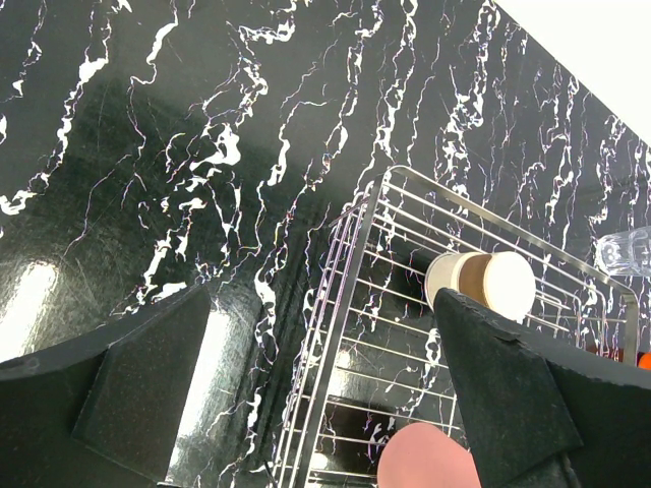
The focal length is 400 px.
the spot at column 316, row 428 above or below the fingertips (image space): Below
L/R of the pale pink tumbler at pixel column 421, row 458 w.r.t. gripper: Right
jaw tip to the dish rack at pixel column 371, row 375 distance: 302 millimetres
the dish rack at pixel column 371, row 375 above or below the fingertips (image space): Below
